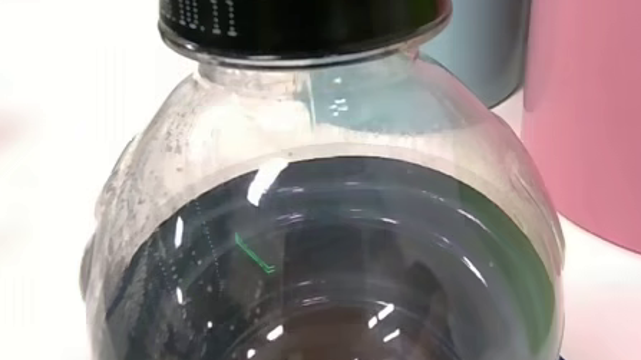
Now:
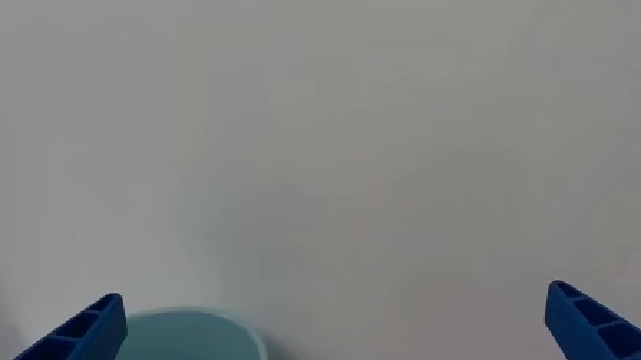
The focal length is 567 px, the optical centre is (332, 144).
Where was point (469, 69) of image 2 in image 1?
out of view
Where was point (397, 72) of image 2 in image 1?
out of view
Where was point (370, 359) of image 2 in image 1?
out of view
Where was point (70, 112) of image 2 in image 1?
out of view
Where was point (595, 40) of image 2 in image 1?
out of view
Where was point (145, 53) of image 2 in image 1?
out of view
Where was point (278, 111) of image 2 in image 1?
out of view
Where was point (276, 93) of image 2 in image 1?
out of view
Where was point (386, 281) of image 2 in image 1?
out of view
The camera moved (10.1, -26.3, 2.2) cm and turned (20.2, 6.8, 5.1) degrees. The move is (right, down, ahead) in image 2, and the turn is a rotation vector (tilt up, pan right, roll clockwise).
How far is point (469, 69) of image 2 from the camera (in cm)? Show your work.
Match in image 1: out of view, so can't triangulate
Estimated depth ≈ 23.5 cm
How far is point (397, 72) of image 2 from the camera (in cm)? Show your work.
Match in image 1: out of view, so can't triangulate
Estimated depth ≈ 25.7 cm
